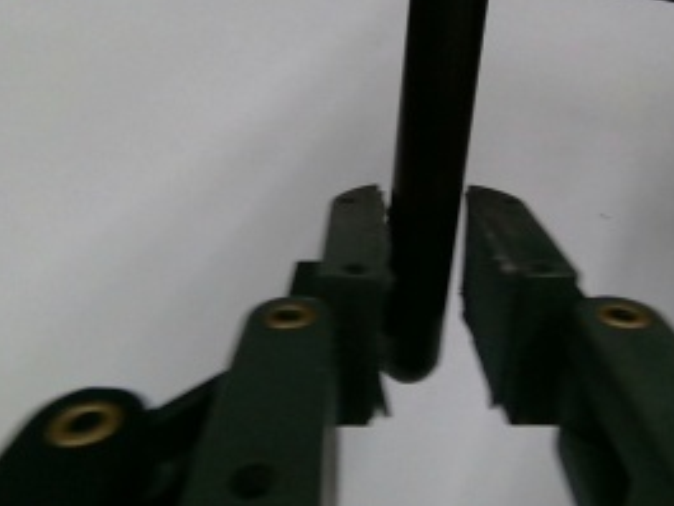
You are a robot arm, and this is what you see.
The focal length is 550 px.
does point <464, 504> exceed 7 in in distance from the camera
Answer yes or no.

no

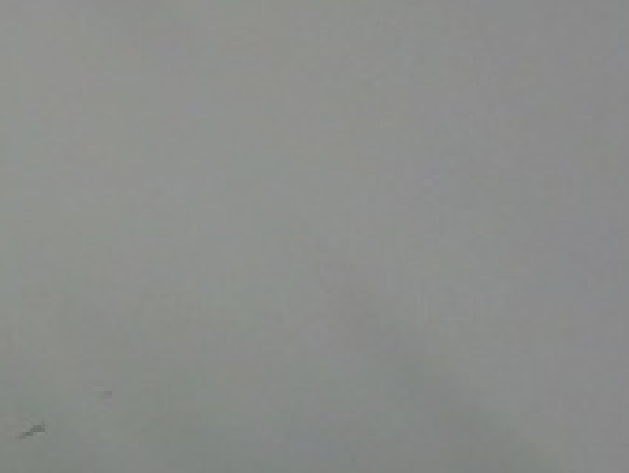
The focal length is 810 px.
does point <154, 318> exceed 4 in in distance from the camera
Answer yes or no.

yes

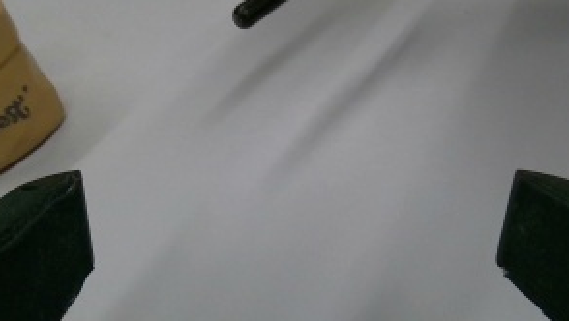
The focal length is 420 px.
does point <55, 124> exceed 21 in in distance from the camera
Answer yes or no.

no

